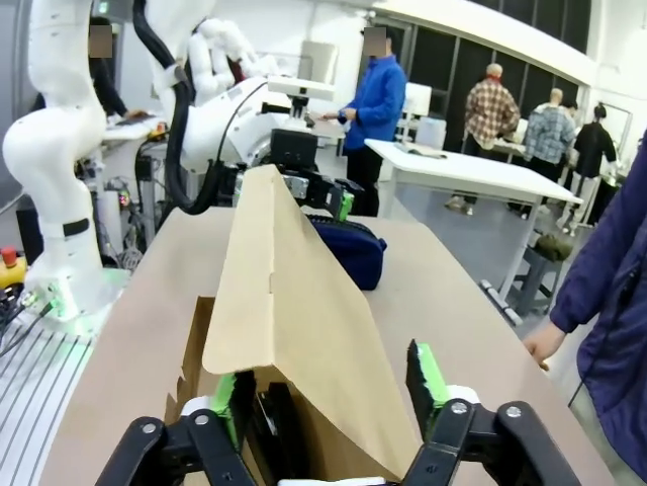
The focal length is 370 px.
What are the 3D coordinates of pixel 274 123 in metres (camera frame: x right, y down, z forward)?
(-0.060, -0.156, 0.426)

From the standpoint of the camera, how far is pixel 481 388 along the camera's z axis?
411 millimetres

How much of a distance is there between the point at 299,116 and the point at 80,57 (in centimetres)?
40.9

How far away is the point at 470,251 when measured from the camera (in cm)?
290.7

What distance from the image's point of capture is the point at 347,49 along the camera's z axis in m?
5.235

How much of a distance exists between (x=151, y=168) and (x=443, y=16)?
527.5 cm

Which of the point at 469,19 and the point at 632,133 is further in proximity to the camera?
the point at 469,19

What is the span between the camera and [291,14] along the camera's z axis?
4862mm

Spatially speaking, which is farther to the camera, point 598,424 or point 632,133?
point 632,133

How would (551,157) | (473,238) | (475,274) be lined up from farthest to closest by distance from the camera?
(551,157), (473,238), (475,274)

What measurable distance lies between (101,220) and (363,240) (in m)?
1.886

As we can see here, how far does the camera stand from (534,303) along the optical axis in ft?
7.234

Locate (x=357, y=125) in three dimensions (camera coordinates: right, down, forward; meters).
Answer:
(0.200, -0.768, 2.146)

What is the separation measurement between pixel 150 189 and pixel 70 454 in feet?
6.394

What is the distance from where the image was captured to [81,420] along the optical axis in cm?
28.9

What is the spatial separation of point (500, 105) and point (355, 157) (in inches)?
82.89

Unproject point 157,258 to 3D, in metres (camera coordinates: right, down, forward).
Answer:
(-0.287, 0.011, 0.592)

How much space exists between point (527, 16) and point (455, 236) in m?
4.657

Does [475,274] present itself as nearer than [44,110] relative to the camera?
No

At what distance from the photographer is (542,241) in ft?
6.672

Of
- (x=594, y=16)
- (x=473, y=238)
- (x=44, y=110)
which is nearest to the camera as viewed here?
(x=44, y=110)

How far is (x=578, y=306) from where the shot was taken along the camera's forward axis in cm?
49.0

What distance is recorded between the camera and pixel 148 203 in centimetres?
199.4
